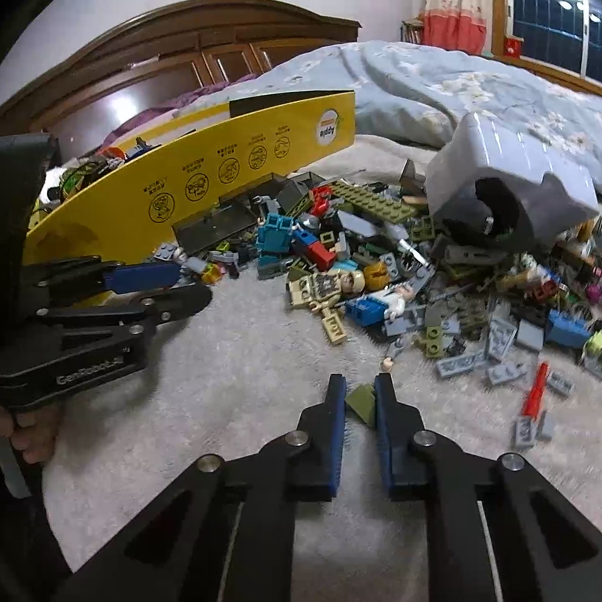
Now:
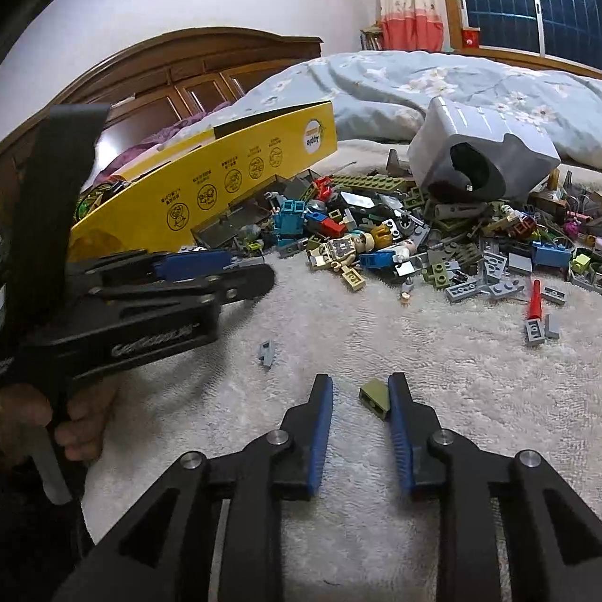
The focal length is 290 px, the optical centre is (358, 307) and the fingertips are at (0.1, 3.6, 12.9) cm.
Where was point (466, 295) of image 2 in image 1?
[459, 372]
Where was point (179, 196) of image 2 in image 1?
[164, 186]
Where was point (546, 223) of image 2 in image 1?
[568, 282]
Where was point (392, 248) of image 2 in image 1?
[386, 297]
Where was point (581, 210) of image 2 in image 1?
out of view
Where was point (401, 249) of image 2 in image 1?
[396, 300]
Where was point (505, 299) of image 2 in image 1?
[502, 384]
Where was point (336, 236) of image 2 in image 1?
[323, 267]
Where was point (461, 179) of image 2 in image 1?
[481, 212]
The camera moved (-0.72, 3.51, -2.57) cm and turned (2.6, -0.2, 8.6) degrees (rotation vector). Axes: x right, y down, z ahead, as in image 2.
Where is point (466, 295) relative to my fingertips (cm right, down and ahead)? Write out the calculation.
Match in image 1: (459, 372)
Lens distortion: small
Without the rotation = (459, 372) rotated by (-2.6, 0.2, -8.6) degrees = (471, 370)
Parallax in y = 370 - 295 = 75 px
Pixels from centre = 370 - 307 = 63 px
Depth = (focal length * move down - pixels from centre * move ahead) / parallax = (290 * 3.51 - 63 * (-2.57)) / 75 = (1017.9 - (-161.91)) / 75 = 1179.81 / 75 = 15.7 cm
Right of the camera ~ 6.2 cm
Down from the camera ~ -0.6 cm
Offset = (right, down, depth) - fingertips = (6.2, -0.6, 15.7) - (0.1, 3.6, 12.9) = (6.1, -4.2, 2.8) cm
Would the fingertips close on that exact spot? no
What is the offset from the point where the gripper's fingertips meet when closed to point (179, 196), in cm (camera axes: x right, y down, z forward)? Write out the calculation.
Match in image 1: (164, 186)
Lens distortion: too large to triangulate
Depth by eye ~ 21.6 cm
Right of the camera ~ -16.5 cm
Down from the camera ~ -10.2 cm
Offset = (right, down, depth) - fingertips = (-16.5, -10.2, 21.6) - (0.1, 3.6, 12.9) = (-16.6, -13.8, 8.7) cm
Would the fingertips close on that exact spot? no
